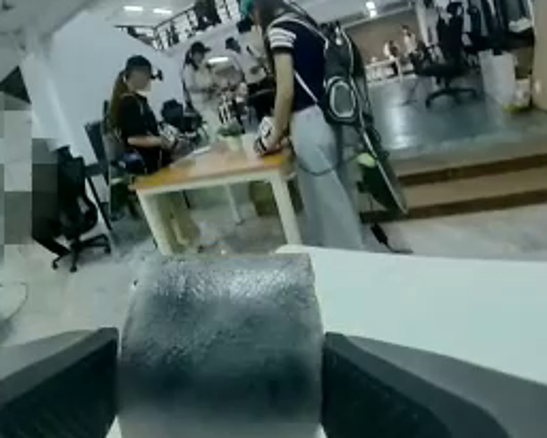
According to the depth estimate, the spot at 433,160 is 7.7 feet from the camera.
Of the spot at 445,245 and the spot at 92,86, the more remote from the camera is the spot at 92,86.
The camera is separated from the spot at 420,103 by 13.3 feet.
